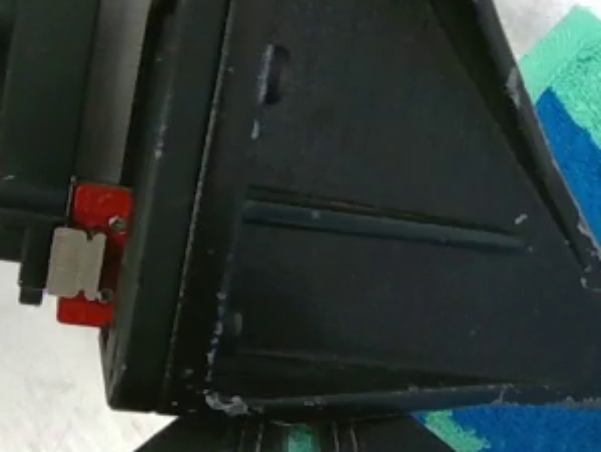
Along the viewing direction, how far away is the surface at (170, 436)? Answer: 93 mm
Estimate, in the real 3D scene, the distance from the surface at (537, 97) to the surface at (170, 436). Answer: 138 mm
Estimate the distance between the camera and the surface at (297, 275). Answer: 100 mm
From the camera's point of view, is the surface at (537, 97) or the surface at (370, 174) farther away? Answer: the surface at (537, 97)
